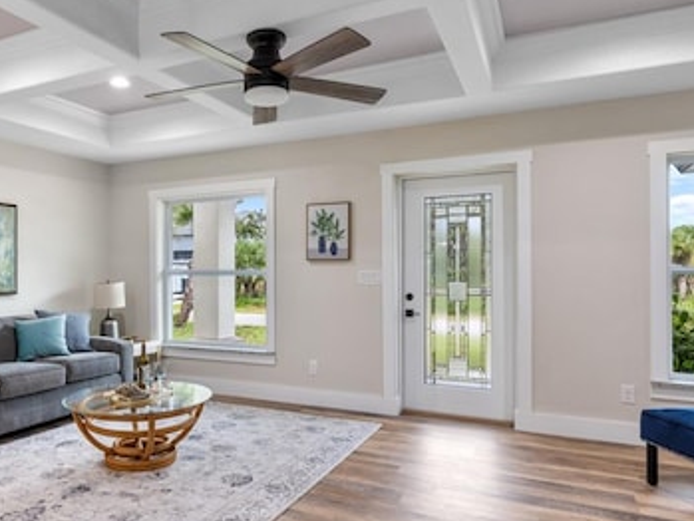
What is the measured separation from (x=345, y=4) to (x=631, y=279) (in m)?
2.91

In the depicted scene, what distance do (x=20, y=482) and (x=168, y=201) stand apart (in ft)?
11.5

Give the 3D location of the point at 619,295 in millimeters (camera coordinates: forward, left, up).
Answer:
(4364, -1918, -263)

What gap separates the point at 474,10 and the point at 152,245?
407cm

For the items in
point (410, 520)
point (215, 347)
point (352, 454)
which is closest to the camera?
point (410, 520)

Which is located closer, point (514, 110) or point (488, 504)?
point (488, 504)

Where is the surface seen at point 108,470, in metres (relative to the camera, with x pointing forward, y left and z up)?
(3.25, 1.48, -1.30)

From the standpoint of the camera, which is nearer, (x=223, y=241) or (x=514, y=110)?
(x=514, y=110)

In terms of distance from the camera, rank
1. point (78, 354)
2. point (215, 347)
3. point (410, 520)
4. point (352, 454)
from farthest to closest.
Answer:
point (215, 347) > point (78, 354) > point (352, 454) > point (410, 520)

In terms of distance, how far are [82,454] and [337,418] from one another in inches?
81.1

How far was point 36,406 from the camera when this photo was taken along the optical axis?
396cm

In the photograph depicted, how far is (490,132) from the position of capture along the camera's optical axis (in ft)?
15.5

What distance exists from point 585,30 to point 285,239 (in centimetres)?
285

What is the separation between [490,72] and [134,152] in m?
3.42

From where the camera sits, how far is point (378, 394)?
4975 millimetres

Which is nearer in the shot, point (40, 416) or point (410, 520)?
point (410, 520)

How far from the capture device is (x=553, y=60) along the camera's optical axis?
3.91 metres

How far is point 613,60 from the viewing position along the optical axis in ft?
12.4

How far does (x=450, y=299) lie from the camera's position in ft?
16.4

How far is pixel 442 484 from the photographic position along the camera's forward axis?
3.35 m

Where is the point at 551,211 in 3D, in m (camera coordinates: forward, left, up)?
(4.55, -1.51, 0.36)

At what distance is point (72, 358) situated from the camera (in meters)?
4.39

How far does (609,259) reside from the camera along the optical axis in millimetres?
4394
